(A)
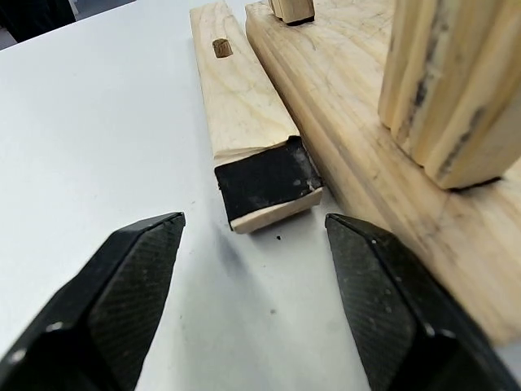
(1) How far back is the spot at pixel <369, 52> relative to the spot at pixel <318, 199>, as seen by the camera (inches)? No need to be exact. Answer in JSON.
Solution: {"estimate_in": 1}
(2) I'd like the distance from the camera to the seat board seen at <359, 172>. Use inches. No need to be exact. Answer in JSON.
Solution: {"estimate_in": 3}
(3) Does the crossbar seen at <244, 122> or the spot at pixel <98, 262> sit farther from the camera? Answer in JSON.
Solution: {"estimate": "crossbar seen at <244, 122>"}
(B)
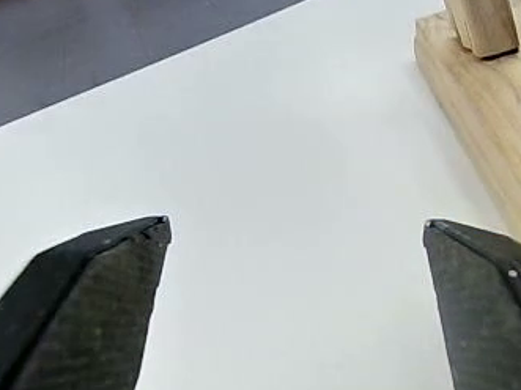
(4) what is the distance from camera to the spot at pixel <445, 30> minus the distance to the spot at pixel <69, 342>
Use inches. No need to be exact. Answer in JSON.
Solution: {"estimate_in": 7}
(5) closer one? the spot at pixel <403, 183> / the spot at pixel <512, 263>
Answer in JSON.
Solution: {"estimate": "spot at pixel <512, 263>"}
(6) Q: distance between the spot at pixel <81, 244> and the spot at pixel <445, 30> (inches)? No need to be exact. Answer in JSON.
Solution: {"estimate_in": 9}
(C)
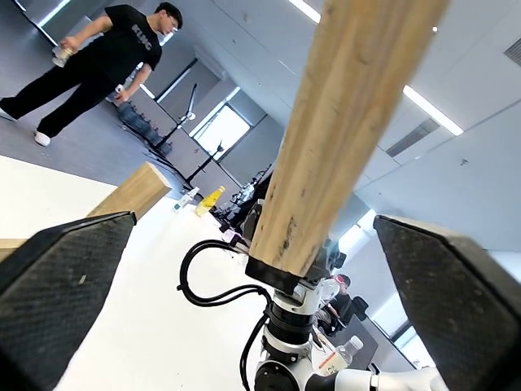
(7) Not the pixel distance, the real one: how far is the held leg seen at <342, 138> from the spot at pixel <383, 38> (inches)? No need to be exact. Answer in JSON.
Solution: {"estimate_in": 2}
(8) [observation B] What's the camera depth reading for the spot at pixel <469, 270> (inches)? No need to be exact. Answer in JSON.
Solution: {"estimate_in": 3}
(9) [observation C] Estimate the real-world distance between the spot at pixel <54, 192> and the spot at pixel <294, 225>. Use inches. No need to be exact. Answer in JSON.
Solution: {"estimate_in": 22}
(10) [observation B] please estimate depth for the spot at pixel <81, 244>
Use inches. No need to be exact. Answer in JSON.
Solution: {"estimate_in": 3}
